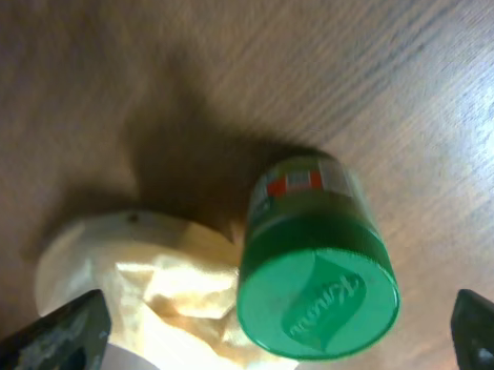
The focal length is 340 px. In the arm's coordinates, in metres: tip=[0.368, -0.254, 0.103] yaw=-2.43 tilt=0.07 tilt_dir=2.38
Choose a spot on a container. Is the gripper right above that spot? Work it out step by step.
Container: at (318, 292)
Spot straight below the gripper: (283, 225)
Gap right in the picture ≈ 0.014 m
Gap up in the picture ≈ -0.022 m
Picture right, in the arm's axes = (cos(yaw), sin(yaw)) = (cos(-2.43), sin(-2.43)) = (-0.757, -0.653)
Picture up, in the arm's axes = (-sin(yaw), cos(yaw)) = (0.653, -0.757)
Move = gap right × picture right + gap up × picture up = 0.014 × (-0.757, -0.653) + (-0.022) × (0.653, -0.757) = (-0.025, 0.008) m
Goal = tip + move = (0.368, -0.254) + (-0.025, 0.008) = (0.343, -0.246) m
Length of the move = √((-0.025)² + 0.008²) = 0.026 m
Lined up (within 0.02 m)? 0.026 ≥ 0.02, so no
